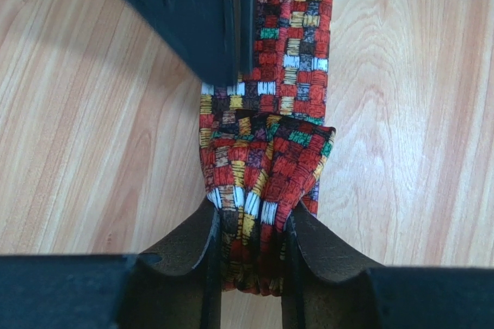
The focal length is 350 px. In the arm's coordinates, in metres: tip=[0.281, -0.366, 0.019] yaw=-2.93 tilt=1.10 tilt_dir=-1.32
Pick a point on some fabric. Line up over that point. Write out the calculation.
Fabric: at (265, 139)
Spot straight below the gripper: (255, 194)
Offset right in the image ~ 0.005 m
Offset up in the image ~ 0.015 m
Image right, in the arm's axes = (cos(yaw), sin(yaw)) = (cos(-2.93), sin(-2.93)) = (-0.978, -0.210)
Image up, in the arm's axes = (-sin(yaw), cos(yaw)) = (0.210, -0.978)
Move = offset right * image right + offset up * image up = 0.005 * (-0.978, -0.210) + 0.015 * (0.210, -0.978) = (-0.002, -0.016) m
Target = tip + move = (0.281, -0.366) + (-0.002, -0.016) = (0.279, -0.382) m
Distance to move = sqrt((-0.002)**2 + (-0.016)**2) = 0.016 m
Lined up to begin with (within 0.02 m)? 0.016 < 0.02, so yes
